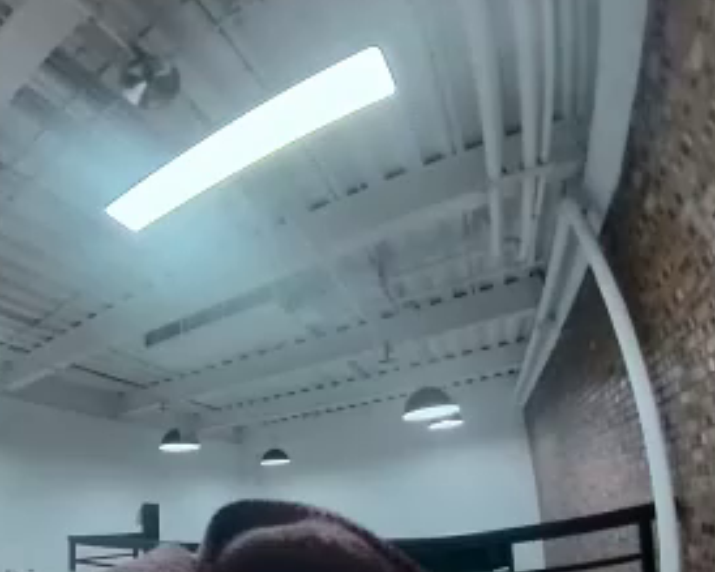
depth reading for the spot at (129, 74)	3.8 feet.
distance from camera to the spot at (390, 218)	8.1 feet.
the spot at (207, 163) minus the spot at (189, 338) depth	-5.8 feet.
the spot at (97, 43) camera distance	4.5 feet.
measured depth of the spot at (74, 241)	7.4 feet.
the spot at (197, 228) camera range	8.3 feet.
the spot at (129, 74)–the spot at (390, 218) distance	5.3 feet.
